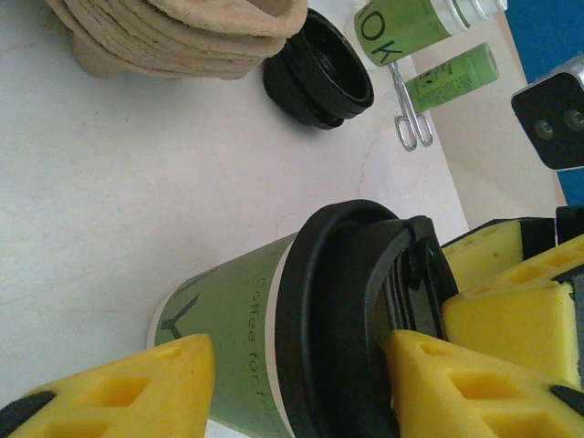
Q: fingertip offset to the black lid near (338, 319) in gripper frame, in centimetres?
Right by 1.0 cm, up by 1.1 cm and back by 0.0 cm.
